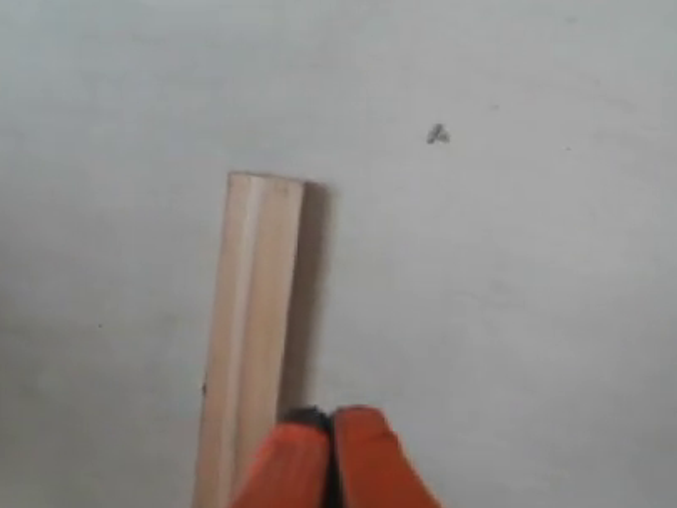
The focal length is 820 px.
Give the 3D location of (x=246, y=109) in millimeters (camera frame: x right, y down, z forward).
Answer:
(-21, -33, 187)

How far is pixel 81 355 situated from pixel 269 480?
121 millimetres

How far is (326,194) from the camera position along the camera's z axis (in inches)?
7.38

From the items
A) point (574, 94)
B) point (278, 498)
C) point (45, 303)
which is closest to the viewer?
point (278, 498)

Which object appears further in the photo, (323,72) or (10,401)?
(10,401)

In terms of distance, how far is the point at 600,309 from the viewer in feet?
0.60

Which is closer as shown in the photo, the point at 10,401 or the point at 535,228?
the point at 535,228

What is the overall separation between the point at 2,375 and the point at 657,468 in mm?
157

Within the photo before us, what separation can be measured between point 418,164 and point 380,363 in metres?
0.05

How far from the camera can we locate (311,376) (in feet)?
0.64

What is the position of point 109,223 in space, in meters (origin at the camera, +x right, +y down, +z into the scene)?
(-0.054, -0.007, 0.195)

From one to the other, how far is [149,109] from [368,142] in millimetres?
51

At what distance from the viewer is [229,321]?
0.620ft

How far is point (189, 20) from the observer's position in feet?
0.61

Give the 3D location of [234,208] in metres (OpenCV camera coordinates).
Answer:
(-0.023, -0.010, 0.186)

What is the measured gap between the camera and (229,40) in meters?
0.19

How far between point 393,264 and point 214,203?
4.4cm

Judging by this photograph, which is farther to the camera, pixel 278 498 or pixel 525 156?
pixel 525 156

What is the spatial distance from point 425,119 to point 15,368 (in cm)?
11.7

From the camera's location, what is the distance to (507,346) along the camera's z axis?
187mm

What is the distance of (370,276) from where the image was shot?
0.619 feet

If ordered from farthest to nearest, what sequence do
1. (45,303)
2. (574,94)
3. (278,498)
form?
1. (45,303)
2. (574,94)
3. (278,498)

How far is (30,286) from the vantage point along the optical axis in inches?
7.90
